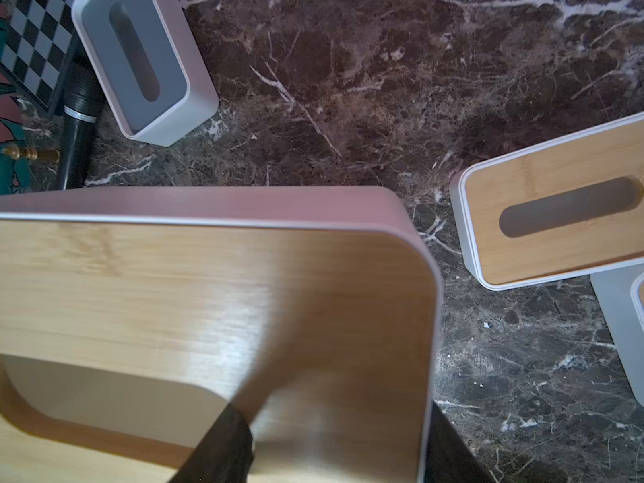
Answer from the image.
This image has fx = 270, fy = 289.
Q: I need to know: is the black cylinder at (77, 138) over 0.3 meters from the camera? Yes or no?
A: Yes.
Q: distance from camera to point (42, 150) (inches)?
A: 18.0 inches or so.
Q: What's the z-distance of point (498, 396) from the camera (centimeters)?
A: Roughly 34.7 centimeters from the viewpoint.
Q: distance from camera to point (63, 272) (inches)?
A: About 3.2 inches from the camera.
